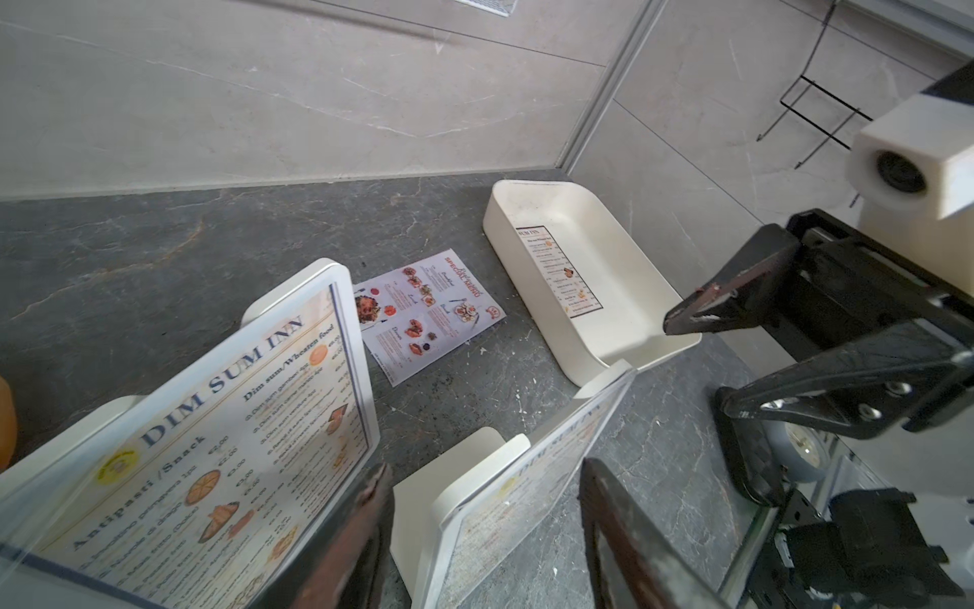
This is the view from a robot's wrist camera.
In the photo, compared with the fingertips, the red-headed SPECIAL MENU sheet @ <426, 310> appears higher.
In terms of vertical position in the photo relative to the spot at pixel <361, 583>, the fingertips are further up.
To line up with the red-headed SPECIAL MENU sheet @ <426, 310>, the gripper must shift left.
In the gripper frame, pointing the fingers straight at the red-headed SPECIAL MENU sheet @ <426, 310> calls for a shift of 8.2 cm to the left and 14.6 cm down.
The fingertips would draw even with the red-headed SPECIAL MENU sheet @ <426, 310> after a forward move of 34.4 cm.
